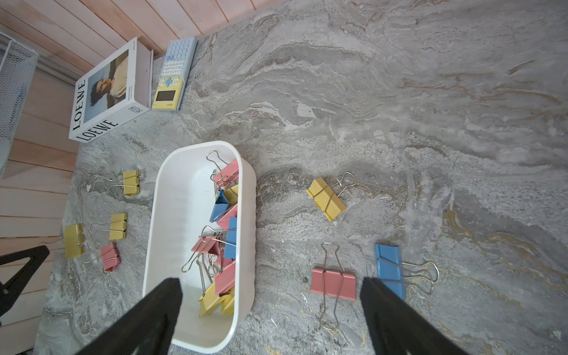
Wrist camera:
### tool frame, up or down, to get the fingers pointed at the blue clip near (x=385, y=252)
Move the gripper down.

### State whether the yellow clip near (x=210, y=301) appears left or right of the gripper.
Left, judging by the image.

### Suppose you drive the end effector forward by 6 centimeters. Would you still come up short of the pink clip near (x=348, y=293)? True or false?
True

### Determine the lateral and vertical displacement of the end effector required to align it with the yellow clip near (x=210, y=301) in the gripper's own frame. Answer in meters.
You'd move 0.091 meters left and 0.191 meters down.

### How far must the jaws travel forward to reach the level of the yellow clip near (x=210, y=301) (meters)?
Close to 0.117 meters.

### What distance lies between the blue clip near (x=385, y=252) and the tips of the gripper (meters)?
Roughly 0.185 meters.

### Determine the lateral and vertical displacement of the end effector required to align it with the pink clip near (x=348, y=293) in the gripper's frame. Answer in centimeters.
Shift 8.6 centimeters right and 12.9 centimeters down.

